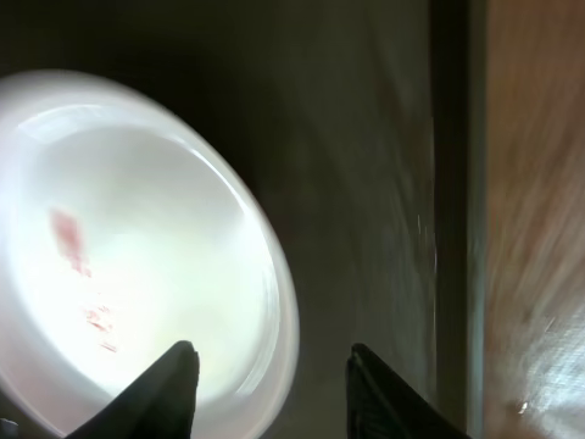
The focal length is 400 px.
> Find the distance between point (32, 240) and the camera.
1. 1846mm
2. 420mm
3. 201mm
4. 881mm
3
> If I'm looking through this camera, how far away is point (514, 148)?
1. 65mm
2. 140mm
2
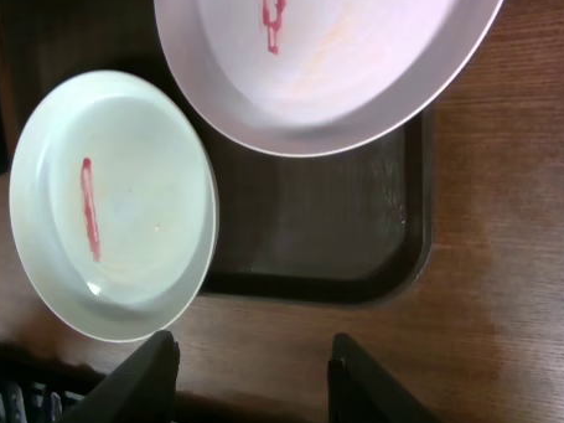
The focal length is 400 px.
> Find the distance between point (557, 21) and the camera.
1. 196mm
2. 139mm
1
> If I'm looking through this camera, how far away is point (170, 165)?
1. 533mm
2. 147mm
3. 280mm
3
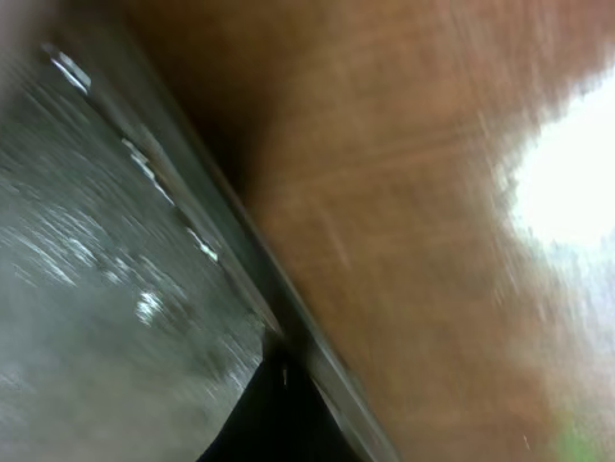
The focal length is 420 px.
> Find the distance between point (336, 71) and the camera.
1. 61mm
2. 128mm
1
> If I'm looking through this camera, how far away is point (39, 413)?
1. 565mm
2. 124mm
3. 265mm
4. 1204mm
2
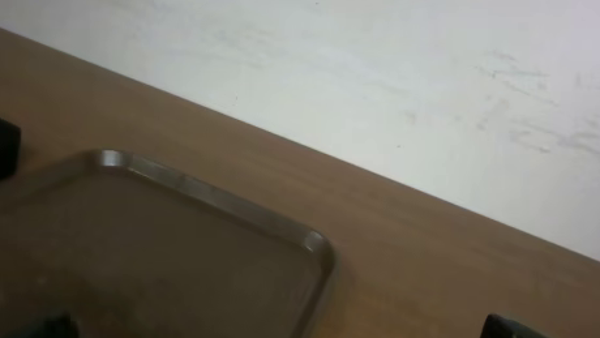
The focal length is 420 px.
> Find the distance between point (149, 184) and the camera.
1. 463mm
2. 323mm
1
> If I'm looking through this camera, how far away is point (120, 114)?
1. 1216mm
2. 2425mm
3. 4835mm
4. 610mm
4
